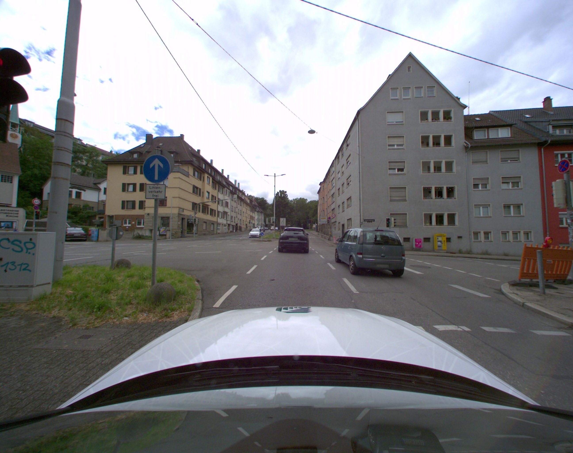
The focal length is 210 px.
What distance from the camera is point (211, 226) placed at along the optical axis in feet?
150

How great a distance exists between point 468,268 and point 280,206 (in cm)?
3996

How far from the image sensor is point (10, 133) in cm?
198

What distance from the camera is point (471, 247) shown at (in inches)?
836

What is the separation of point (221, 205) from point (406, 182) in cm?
4164

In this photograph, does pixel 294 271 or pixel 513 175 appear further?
pixel 513 175

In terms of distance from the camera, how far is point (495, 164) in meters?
21.6

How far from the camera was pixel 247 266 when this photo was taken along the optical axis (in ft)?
26.6

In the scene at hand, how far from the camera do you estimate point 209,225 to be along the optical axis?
4463 centimetres

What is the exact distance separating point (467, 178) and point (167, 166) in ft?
88.4

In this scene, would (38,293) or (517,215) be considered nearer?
(38,293)

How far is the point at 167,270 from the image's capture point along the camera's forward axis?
6.61 m

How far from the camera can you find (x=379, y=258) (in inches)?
241

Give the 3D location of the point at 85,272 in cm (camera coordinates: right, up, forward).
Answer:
(-559, -128, 584)

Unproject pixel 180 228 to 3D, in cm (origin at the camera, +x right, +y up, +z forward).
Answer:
(-1721, -54, 3361)

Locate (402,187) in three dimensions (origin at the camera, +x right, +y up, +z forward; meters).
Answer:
(11.50, 3.79, 22.11)

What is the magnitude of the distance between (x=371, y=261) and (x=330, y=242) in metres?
22.5

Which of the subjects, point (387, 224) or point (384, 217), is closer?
point (387, 224)

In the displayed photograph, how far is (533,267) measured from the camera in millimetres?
5603

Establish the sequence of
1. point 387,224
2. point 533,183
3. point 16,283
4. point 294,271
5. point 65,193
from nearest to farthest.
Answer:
point 16,283, point 294,271, point 387,224, point 533,183, point 65,193

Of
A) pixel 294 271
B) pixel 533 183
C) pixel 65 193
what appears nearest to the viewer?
pixel 294 271

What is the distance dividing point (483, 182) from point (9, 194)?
6632 cm

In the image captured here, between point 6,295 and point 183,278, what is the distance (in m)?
2.99
